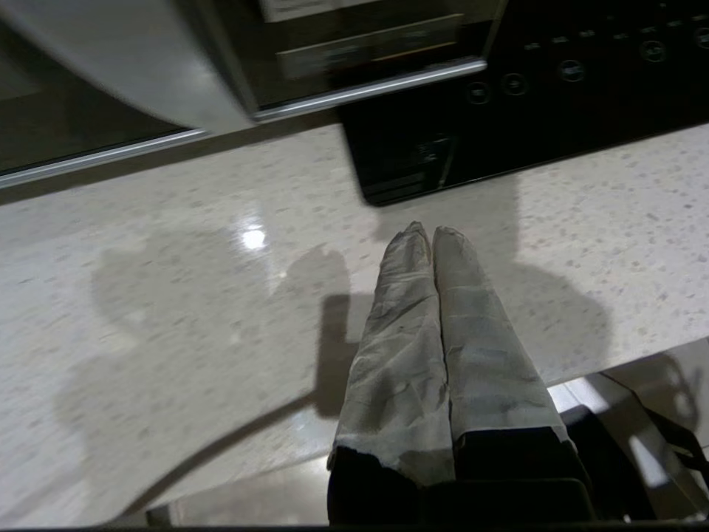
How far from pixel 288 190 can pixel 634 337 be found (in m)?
0.18

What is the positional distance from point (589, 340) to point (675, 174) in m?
0.10

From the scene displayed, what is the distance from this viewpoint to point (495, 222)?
0.746ft

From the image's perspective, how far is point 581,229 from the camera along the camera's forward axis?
0.738 feet

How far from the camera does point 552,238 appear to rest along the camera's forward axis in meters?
0.23

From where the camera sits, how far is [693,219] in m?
0.22

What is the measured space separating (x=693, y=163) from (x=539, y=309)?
109 millimetres

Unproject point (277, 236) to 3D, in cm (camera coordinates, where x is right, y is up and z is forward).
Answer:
(-3.6, 1.4, 23.2)

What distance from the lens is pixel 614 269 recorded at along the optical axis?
0.722 ft

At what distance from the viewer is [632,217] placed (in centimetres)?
22.5

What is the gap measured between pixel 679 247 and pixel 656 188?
0.03 metres

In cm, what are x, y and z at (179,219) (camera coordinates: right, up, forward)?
(-8.4, 2.2, 23.6)

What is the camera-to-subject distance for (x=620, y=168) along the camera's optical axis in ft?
0.76

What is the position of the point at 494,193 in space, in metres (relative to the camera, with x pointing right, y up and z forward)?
(0.068, 0.035, 0.231)

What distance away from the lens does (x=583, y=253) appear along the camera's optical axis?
222 millimetres

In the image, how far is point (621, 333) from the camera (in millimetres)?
214

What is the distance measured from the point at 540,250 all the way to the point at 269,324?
0.13 meters
